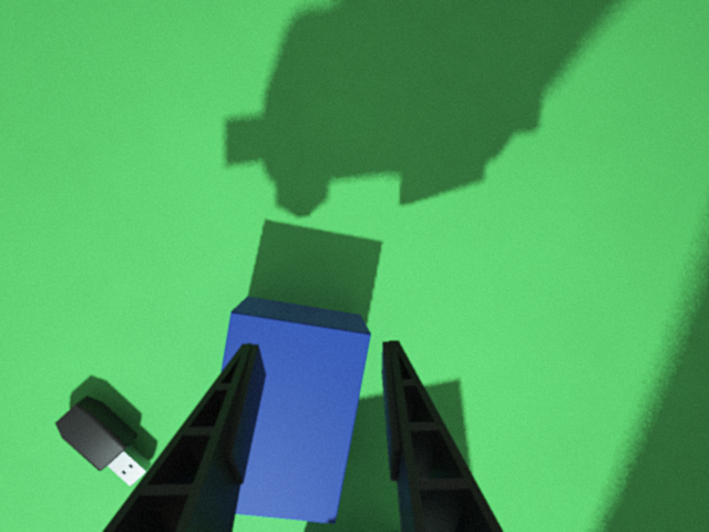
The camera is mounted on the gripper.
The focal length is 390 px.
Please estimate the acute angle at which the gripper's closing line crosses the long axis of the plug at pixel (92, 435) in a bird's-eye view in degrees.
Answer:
49 deg.
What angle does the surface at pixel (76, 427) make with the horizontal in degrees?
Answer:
4 deg.
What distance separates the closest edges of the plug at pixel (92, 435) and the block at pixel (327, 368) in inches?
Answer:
1.0 in.
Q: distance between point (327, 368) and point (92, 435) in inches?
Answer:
3.7 in.
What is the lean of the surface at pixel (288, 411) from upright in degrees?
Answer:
90 deg.
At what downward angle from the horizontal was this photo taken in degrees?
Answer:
82 deg.
